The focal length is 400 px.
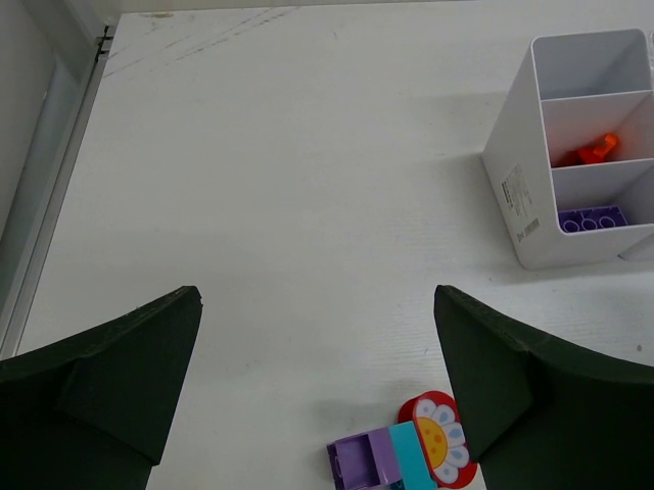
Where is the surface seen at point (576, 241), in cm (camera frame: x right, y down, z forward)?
(19.8, -0.7, 31.8)

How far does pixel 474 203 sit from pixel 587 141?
11.0cm

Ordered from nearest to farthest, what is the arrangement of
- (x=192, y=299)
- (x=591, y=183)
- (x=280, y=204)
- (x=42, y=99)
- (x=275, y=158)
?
1. (x=192, y=299)
2. (x=591, y=183)
3. (x=280, y=204)
4. (x=275, y=158)
5. (x=42, y=99)

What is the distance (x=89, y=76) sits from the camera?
53.5cm

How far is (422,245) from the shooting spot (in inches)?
15.00

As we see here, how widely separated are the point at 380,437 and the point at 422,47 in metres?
0.463

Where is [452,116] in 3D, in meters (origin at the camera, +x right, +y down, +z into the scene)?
(0.139, -0.153, 0.454)

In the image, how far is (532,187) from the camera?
1.085ft

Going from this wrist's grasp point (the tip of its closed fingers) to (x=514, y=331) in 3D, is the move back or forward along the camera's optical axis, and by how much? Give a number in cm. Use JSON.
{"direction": "back", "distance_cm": 5.4}

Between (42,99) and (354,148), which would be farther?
(42,99)

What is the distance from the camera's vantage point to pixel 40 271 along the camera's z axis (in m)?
0.382

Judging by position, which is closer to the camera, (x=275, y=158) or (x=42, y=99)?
(x=275, y=158)

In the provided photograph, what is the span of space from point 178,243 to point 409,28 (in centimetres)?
40.6

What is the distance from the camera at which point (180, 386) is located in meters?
0.134

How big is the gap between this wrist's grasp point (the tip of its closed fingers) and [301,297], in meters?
0.212

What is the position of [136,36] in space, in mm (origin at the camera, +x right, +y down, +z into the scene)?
(-256, -284, 522)

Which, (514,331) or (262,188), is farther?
(262,188)

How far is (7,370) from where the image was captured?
0.074m

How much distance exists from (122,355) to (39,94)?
2.029 ft

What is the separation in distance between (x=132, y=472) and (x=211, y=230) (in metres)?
0.307

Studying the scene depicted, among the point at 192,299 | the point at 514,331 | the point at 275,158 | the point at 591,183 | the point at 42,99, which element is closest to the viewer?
the point at 514,331

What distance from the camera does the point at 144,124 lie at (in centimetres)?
45.4

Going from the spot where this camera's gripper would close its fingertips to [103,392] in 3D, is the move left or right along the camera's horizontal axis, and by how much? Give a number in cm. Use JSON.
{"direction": "left", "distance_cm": 4.5}

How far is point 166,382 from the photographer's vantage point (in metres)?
0.122

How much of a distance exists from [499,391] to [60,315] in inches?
15.11

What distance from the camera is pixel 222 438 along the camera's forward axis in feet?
1.011

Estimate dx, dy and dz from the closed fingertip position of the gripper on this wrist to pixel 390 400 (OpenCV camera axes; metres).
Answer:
(0.054, 0.104, 0.169)
